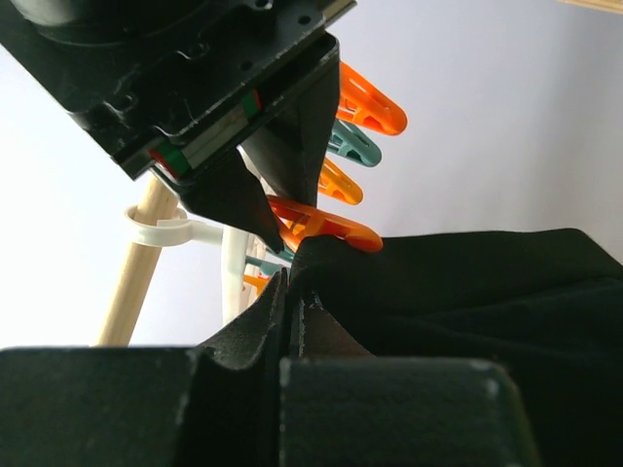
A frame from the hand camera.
Depth comparison between pixel (199, 264) and pixel (517, 60): which is farther?

Pixel (199, 264), by depth.

depth of pixel (600, 165)
Measure in cm. Round it.

The depth is 44 centimetres.

From the camera's point of view, is pixel (358, 268) or pixel (525, 198) farther away?

That would be pixel (525, 198).

